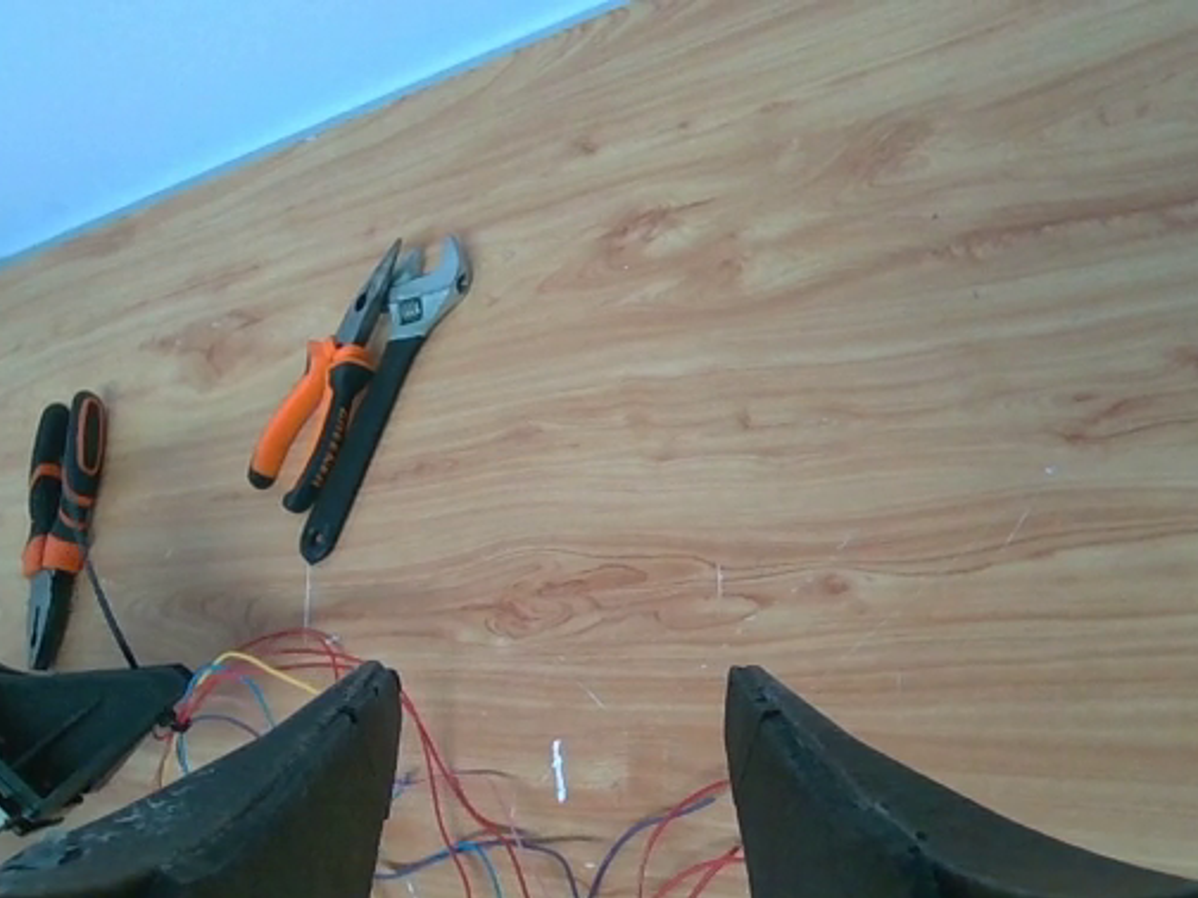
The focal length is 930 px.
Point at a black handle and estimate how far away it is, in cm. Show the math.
Pixel: (338, 497)
Edges: (308, 562), (403, 341)
Apparent size = √((403 − 308)² + (562 − 341)²) = 241 px
Physical size ≈ 13.0 cm
Depth = focal length × physical size / apparent size = 930 × 13.0 / 241 = 50.2 cm
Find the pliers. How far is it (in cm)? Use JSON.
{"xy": [74, 433], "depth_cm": 63.4}
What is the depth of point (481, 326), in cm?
48.7
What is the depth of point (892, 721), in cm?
32.5
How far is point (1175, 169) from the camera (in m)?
0.327
